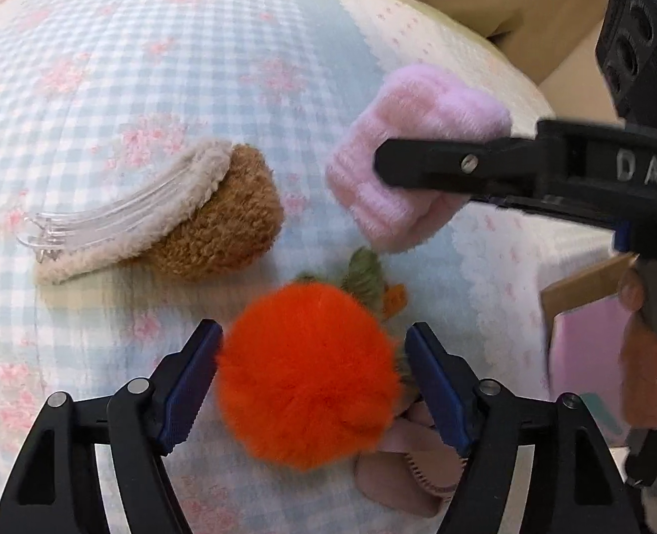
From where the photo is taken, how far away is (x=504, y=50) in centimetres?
50.6

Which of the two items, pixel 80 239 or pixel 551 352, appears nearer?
pixel 80 239

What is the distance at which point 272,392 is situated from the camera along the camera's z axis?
94 millimetres

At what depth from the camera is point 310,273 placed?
5.88 inches

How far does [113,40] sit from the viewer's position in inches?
5.61

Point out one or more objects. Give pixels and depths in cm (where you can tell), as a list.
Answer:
- green tuft (368, 273): 15.3 cm
- brown plush (216, 220): 11.2 cm
- orange pompom (308, 375): 9.6 cm
- bed (66, 65)

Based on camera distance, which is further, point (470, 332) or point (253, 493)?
point (470, 332)

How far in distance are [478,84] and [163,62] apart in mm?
432

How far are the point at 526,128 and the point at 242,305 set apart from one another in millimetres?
532

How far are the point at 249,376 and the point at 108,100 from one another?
0.582ft

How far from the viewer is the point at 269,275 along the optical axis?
142 mm

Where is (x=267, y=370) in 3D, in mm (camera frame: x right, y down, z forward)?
(-20, 35, 98)

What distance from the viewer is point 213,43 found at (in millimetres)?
179

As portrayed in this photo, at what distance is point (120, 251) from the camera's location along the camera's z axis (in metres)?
0.108

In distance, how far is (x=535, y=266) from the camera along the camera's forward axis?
25.7 centimetres

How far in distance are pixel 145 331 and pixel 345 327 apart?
0.081 m

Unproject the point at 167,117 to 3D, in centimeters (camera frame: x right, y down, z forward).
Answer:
(-9.2, -8.6, 14.4)

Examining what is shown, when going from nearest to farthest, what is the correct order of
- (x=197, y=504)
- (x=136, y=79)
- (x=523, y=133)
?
1. (x=197, y=504)
2. (x=136, y=79)
3. (x=523, y=133)
